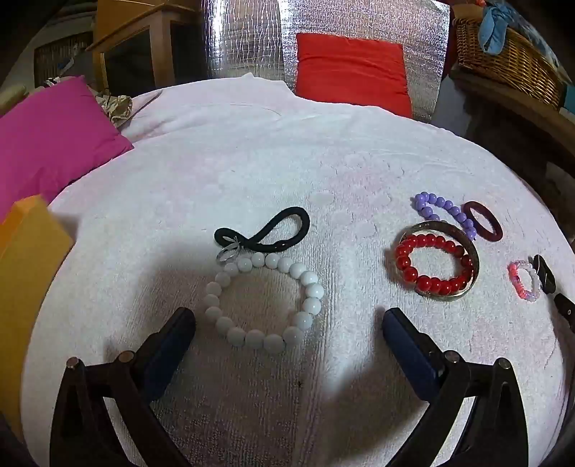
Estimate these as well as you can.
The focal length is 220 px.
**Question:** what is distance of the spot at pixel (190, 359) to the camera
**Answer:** 0.090m

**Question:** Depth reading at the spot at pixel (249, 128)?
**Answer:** 0.309m

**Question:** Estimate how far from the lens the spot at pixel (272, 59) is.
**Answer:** 0.647m

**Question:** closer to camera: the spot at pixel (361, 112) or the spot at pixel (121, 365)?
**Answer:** the spot at pixel (121, 365)

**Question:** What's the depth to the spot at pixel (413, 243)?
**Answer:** 0.130m

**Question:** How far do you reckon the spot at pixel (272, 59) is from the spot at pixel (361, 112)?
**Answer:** 0.562m

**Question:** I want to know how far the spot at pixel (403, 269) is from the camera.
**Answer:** 0.114m

